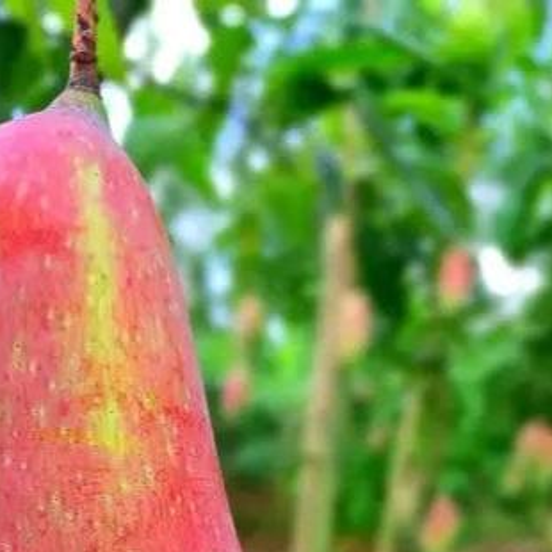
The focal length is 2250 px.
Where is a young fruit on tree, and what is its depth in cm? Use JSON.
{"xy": [355, 324], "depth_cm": 473.8}
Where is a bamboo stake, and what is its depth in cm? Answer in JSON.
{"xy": [316, 497], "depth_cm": 474.9}
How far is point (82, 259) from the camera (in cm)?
236.0
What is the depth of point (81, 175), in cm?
236.9
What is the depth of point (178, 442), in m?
2.378
